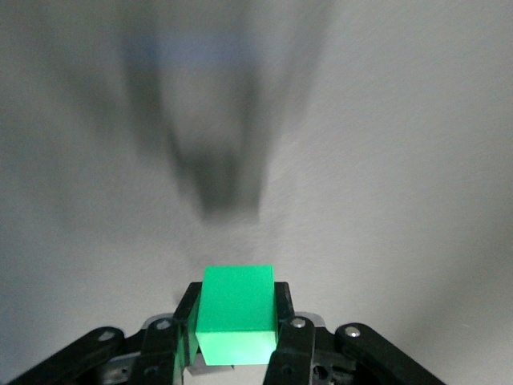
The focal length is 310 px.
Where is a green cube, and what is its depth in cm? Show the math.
Location: (237, 313)
Endpoints: (234, 265), (236, 365)
Size in the image = √((236 - 234)² + (365 - 265)²) = 100 px
True size ≈ 4.5 cm
Depth = focal length × true size / size in the image = 310 × 4.5 / 100 = 13.9 cm
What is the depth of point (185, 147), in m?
0.159
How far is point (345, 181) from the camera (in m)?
0.177
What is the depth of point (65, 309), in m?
0.239
